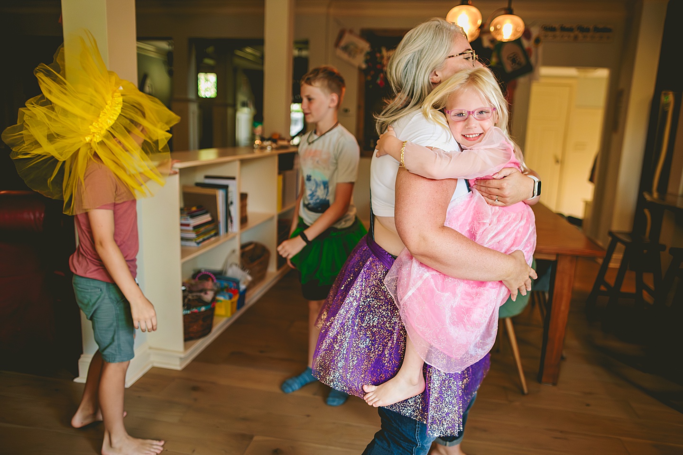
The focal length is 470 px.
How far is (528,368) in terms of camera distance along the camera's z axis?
264 centimetres

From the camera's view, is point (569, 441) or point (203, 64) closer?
point (569, 441)

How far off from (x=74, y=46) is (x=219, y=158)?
3.55 feet

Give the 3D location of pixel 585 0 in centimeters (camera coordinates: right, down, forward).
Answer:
(262, -245, 504)

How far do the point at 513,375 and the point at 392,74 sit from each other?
1979mm

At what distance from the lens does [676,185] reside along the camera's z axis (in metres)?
3.87

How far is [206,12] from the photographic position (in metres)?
5.80

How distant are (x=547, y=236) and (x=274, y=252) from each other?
2.17 m

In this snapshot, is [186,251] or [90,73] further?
[186,251]

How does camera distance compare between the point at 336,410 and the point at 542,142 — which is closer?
the point at 336,410

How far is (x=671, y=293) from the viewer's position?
3.55m

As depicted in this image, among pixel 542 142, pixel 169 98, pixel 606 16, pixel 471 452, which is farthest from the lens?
pixel 169 98

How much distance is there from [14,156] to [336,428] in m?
1.57

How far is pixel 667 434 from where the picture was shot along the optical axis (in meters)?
2.07

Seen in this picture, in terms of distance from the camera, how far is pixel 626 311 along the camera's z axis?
136 inches

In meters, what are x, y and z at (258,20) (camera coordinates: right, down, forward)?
(-1.01, -2.51, 5.69)

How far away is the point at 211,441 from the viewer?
6.12 feet

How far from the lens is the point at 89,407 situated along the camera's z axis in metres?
1.88

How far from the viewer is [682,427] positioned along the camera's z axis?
213 centimetres

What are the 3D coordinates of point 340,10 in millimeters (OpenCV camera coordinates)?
(-8, -2572, 5539)

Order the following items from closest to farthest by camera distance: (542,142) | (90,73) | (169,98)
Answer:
(90,73) → (542,142) → (169,98)

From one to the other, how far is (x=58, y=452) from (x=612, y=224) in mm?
5301

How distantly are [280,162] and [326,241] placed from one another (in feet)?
6.30
